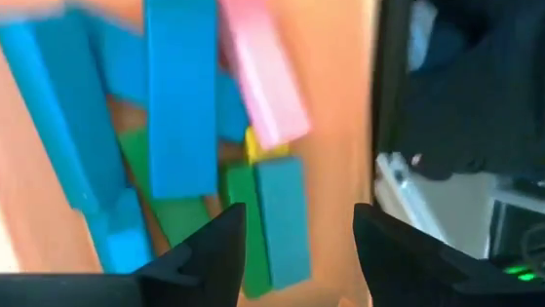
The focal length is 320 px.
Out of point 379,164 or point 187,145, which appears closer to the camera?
point 187,145

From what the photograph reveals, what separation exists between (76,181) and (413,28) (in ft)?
0.673

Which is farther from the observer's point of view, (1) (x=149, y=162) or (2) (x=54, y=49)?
(1) (x=149, y=162)

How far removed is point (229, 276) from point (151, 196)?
55 mm

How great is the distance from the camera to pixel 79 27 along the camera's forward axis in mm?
99

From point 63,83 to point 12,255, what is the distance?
0.278ft

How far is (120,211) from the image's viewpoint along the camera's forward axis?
10.6 centimetres

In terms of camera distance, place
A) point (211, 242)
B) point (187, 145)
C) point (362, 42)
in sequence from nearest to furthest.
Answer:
point (211, 242), point (187, 145), point (362, 42)

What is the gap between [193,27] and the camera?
115 millimetres

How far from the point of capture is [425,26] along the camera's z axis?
0.683 ft

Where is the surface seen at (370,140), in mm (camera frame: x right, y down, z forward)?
(63, -8, 204)

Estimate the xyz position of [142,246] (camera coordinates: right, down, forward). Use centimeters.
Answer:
(-4.4, 3.2, 10.5)

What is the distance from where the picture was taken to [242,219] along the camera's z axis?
3.64 inches

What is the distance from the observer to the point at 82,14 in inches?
4.11

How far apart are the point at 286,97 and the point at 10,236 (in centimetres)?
12.9

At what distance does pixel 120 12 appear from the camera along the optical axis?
0.130 metres

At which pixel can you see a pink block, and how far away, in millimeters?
(260, 64), 136 millimeters

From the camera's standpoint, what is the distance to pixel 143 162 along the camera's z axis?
118 mm
